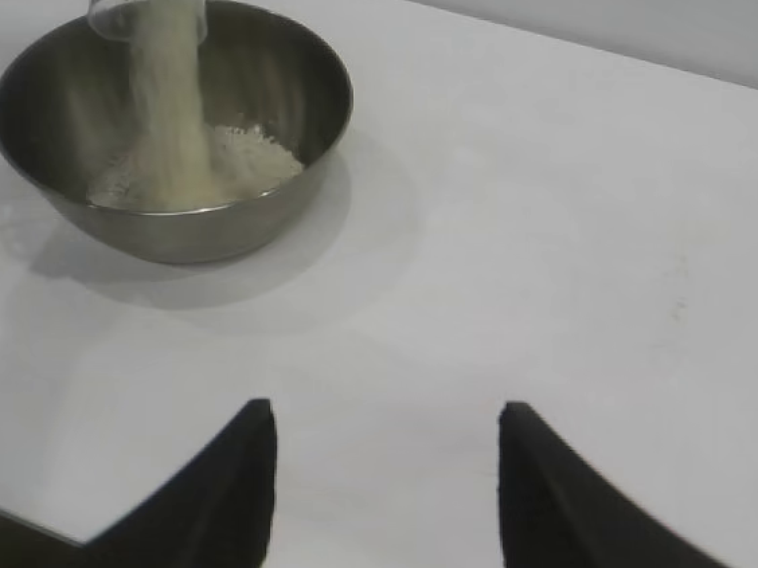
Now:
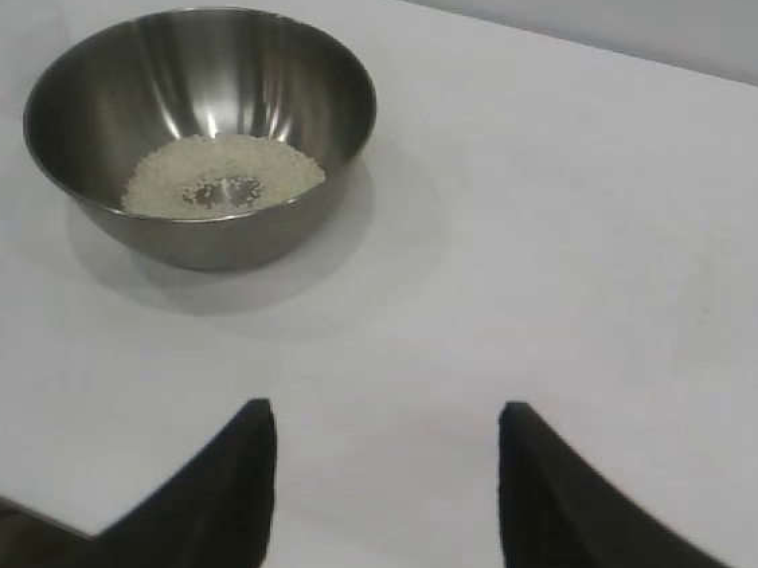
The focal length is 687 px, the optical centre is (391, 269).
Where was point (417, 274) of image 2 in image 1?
[394, 267]
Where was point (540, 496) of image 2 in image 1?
on the gripper
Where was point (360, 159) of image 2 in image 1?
[337, 151]
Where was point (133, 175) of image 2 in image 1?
[103, 168]
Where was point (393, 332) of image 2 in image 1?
[370, 325]
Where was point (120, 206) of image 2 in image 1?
[89, 199]
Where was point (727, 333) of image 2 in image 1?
[702, 324]
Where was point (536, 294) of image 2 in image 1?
[514, 287]
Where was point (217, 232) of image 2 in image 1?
[189, 225]
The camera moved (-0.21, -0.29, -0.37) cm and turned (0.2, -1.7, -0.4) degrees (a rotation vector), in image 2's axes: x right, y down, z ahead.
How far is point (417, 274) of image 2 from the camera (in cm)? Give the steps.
Same point in image 1: (394, 267)
Lens distortion: small
Corrected for the turn = (394, 267) rotated by (-0.2, 1.7, 0.4) degrees = (414, 269)
Disparity in y = 269 - 274 = -5 px, too small to triangulate
Depth by eye ≈ 47.8 cm
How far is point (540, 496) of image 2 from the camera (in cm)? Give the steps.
Same point in image 1: it moves with the camera, so can't triangulate
Depth by eye ≈ 9.6 cm
